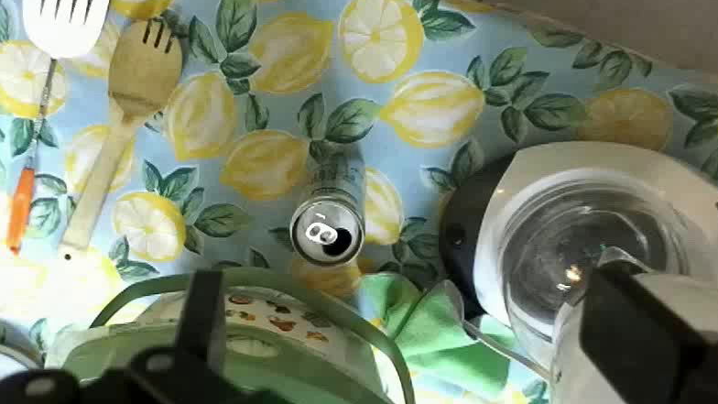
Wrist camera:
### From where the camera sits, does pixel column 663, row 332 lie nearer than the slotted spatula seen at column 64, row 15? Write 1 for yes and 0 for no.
1

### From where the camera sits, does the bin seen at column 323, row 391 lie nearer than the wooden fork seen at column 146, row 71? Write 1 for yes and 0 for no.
1

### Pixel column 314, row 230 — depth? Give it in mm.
491 millimetres

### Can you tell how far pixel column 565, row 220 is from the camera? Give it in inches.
22.9 inches

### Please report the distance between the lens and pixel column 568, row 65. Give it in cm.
60.2 centimetres

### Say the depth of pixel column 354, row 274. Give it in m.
0.659 metres

